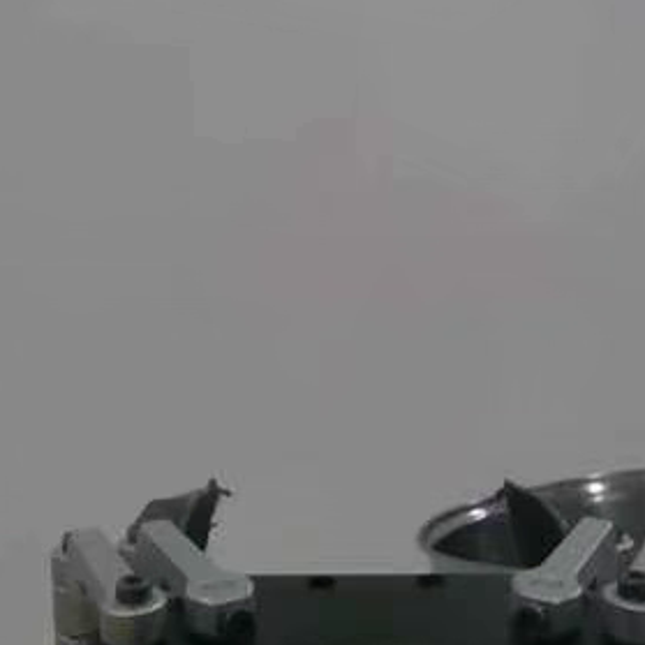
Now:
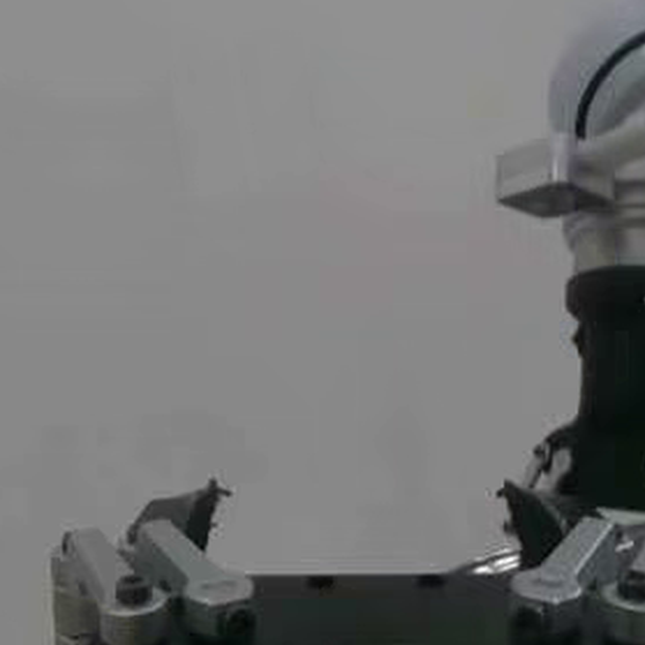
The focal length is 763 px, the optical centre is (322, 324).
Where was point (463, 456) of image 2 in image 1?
[459, 407]
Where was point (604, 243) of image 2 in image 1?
moved
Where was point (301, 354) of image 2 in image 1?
[302, 304]
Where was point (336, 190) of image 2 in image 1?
[339, 141]
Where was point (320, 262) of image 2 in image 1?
[322, 213]
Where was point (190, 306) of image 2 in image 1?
[193, 254]
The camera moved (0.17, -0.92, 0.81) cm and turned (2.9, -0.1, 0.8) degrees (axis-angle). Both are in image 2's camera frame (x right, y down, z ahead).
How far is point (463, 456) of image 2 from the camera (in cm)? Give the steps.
In image 1: (459, 407)
Lens distortion: small
With the camera's turn undone = (459, 407) rotated by (-2.9, 0.1, -0.8) degrees = (463, 444)
Parallax in y = 444 - 456 = -12 px
Pixels from centre = 444 - 324 = 120 px
Depth = (focal length * move down - pixels from centre * move ahead) / parallax = (763 * (-0.92) - 120 * 0.81) / (-12) = (-701.96 - 97.2) / (-12) = -799.16 / (-12) = 66.6 cm
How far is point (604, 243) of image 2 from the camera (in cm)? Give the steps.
In image 1: it moved, so can't triangulate
Depth by eye: about 36.9 cm
